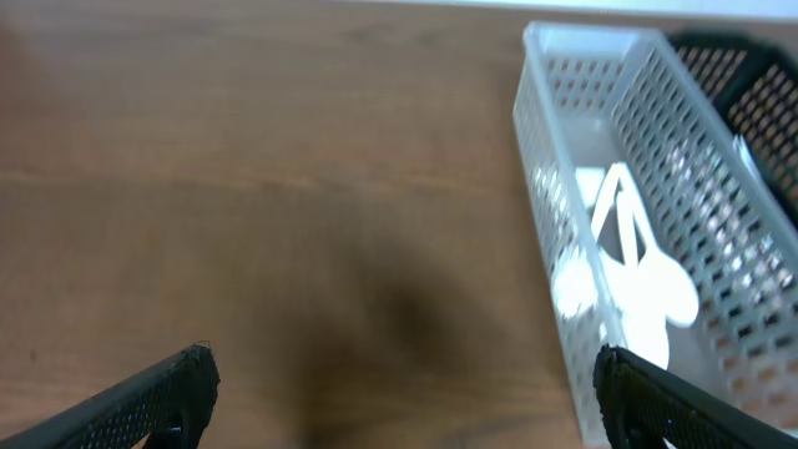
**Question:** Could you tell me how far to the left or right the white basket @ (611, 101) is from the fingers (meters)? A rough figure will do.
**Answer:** right: 0.22 meters

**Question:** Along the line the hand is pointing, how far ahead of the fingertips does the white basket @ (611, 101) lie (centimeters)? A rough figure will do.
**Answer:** 36 centimeters

